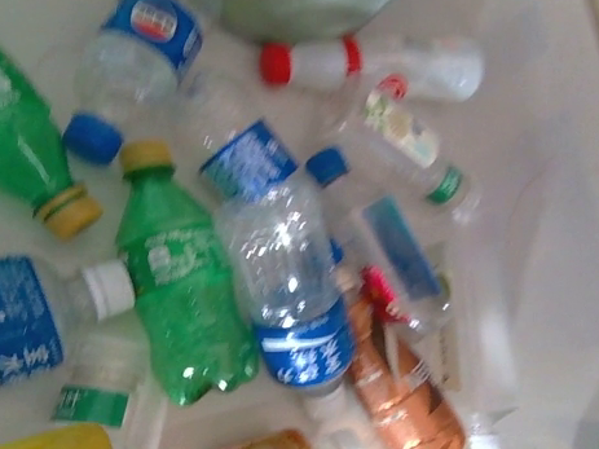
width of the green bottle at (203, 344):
2.0 inches
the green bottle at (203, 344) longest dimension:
6.1 inches
